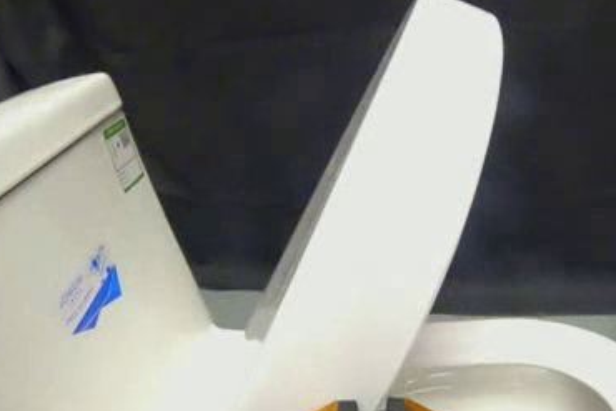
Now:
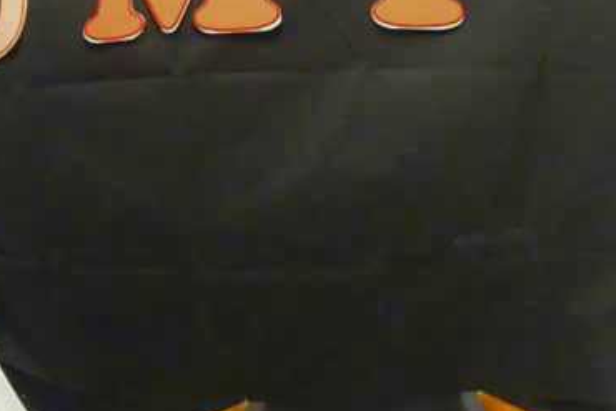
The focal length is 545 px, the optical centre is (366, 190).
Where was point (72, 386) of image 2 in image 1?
[218, 198]
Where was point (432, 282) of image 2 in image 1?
out of view
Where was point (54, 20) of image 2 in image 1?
out of view
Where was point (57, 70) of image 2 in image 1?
out of view
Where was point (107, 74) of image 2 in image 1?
out of view
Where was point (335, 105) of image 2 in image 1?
out of view
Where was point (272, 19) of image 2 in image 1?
out of view
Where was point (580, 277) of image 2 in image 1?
out of view
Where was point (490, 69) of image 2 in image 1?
out of view
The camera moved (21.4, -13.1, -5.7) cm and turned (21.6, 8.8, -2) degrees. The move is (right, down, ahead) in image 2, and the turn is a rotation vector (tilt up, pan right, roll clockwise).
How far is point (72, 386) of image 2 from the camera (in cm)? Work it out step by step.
Match in image 1: (218, 198)
Lens distortion: too large to triangulate
Estimated depth ≈ 114.6 cm
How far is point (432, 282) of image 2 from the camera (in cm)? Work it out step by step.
Match in image 1: out of view, so can't triangulate
Estimated depth ≈ 102.7 cm
